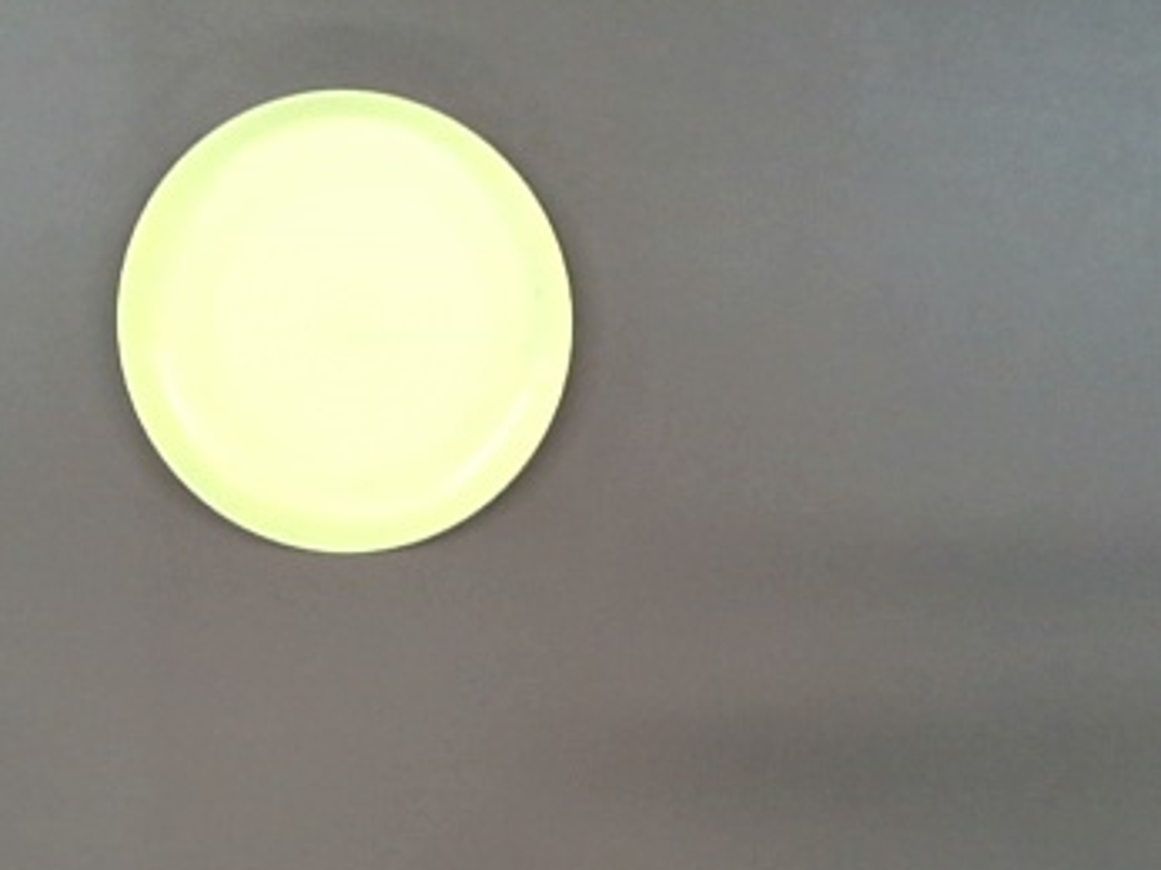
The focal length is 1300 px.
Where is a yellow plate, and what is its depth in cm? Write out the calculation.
Position in the image: (346, 296)
Opposite edges: (344, 92), (344, 550)
Apparent span = 550 − 92 = 458 px
Physical span ≈ 18.5 cm
Distance = focal length × physical span / apparent span = 1300 × 18.5 / 458 = 52.5 cm
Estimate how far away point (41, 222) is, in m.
0.533
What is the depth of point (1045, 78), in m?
0.518
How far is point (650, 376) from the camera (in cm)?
54.9
